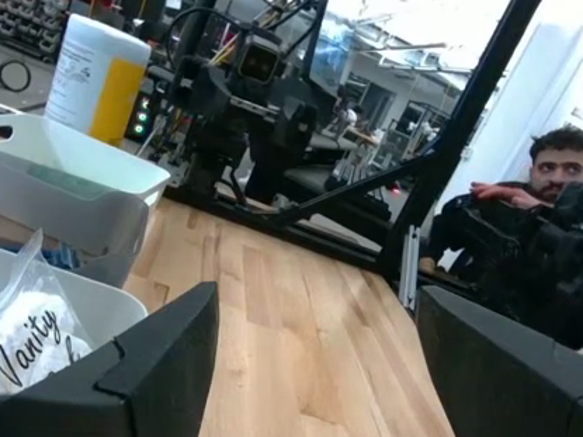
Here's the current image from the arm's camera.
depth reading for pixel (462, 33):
3415 millimetres.
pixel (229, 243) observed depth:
576 millimetres.
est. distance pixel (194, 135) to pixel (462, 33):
3383 millimetres.
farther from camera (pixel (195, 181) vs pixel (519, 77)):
Pixel (519, 77).
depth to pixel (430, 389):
471 millimetres.
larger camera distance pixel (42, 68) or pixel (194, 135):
Pixel (42, 68).
